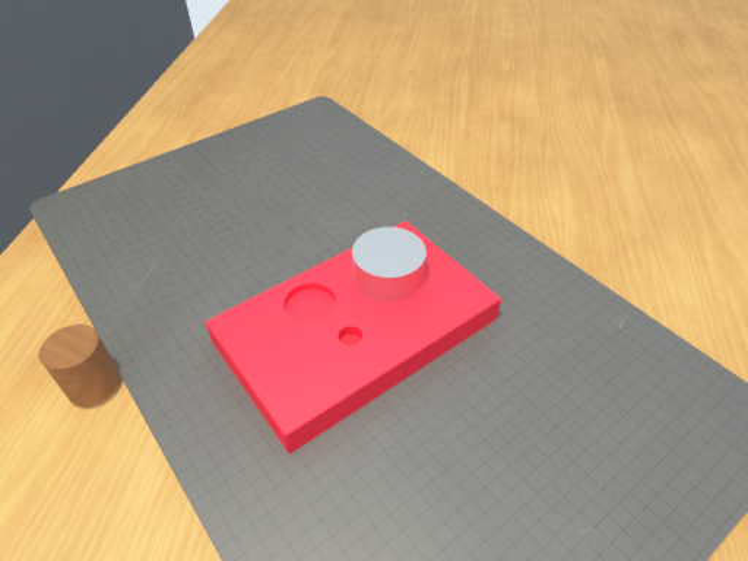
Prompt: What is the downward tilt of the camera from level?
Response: 46°.

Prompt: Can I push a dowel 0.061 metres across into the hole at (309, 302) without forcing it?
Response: No.

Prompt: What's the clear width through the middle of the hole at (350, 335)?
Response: 0.013 metres.

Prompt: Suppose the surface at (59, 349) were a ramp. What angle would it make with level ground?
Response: 0°.

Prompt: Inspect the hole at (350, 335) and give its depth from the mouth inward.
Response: 0.007 metres.

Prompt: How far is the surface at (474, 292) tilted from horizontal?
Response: 0°.

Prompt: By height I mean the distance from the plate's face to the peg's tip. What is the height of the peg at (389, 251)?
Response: 0.020 metres.

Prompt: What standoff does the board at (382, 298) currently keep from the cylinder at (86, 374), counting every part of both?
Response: 0.050 metres.

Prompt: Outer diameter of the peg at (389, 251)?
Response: 0.041 metres.

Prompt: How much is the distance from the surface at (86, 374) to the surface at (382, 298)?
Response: 0.154 metres.

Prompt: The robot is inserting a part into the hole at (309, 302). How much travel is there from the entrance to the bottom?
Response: 0.005 metres.

